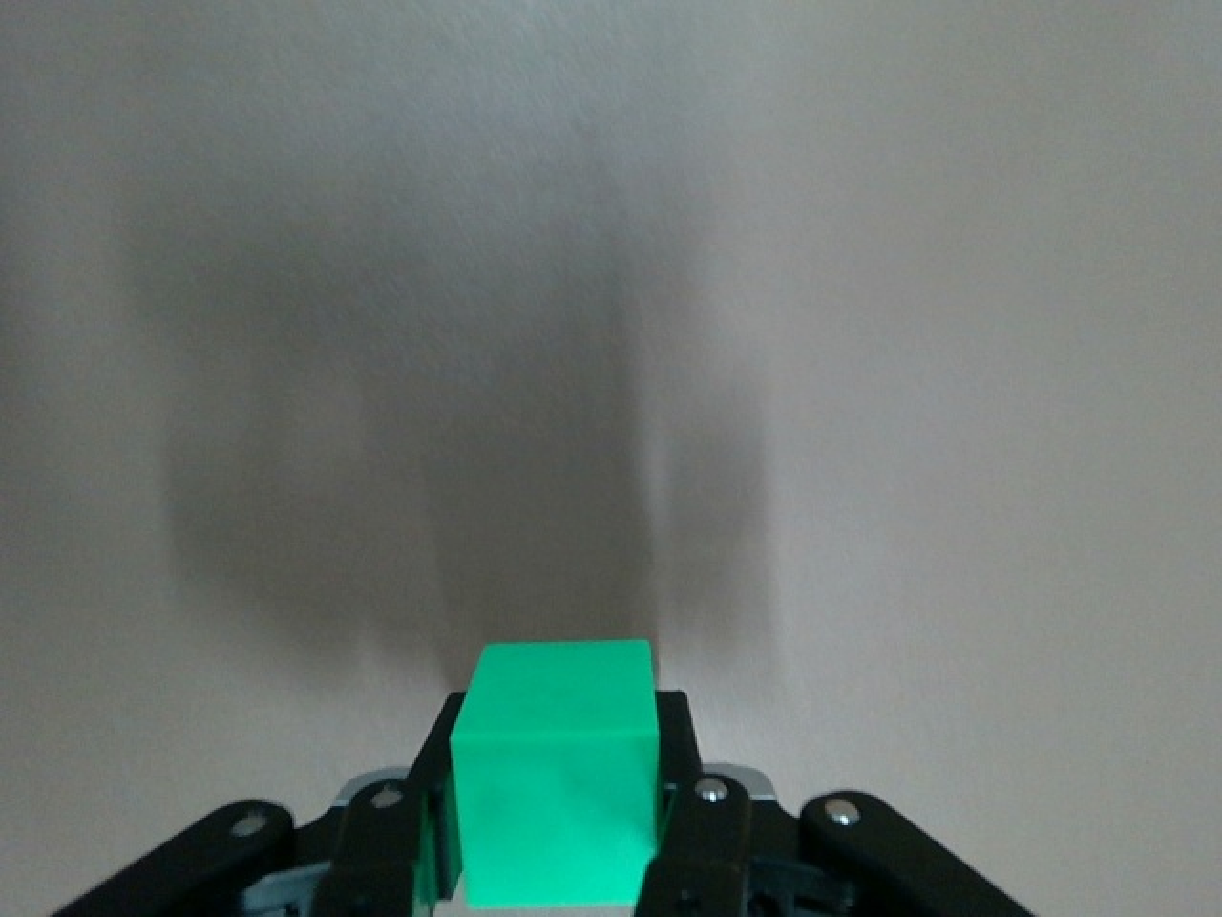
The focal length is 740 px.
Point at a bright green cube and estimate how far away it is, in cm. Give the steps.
Pixel: (562, 788)
Endpoints: (453, 776), (657, 772)
Size in pixels = sqrt((657 - 453)^2 + (776 - 772)^2) = 204 px
True size: about 3.2 cm
Depth = focal length * true size / size in pixels = 740 * 3.2 / 204 = 11.6 cm
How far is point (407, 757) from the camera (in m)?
0.171
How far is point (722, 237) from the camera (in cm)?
17.4
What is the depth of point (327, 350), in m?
0.166
